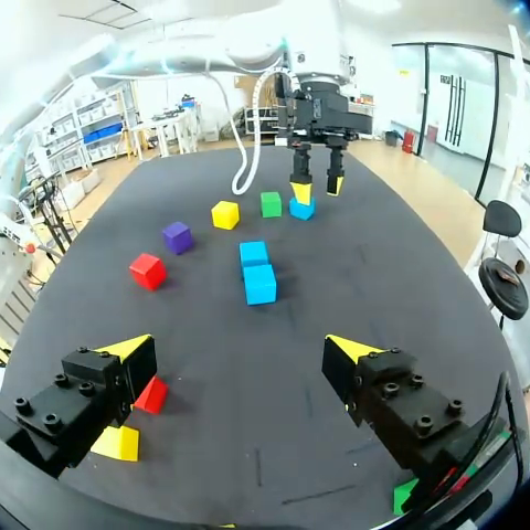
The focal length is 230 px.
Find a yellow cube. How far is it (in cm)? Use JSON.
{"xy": [224, 214], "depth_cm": 33.7}
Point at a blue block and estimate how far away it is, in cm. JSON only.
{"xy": [258, 278], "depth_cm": 23.6}
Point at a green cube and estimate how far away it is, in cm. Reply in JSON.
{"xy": [271, 203], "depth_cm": 35.9}
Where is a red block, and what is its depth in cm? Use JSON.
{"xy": [148, 271], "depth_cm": 25.2}
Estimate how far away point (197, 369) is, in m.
0.19
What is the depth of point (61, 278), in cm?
29.0
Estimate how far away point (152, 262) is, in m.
0.26
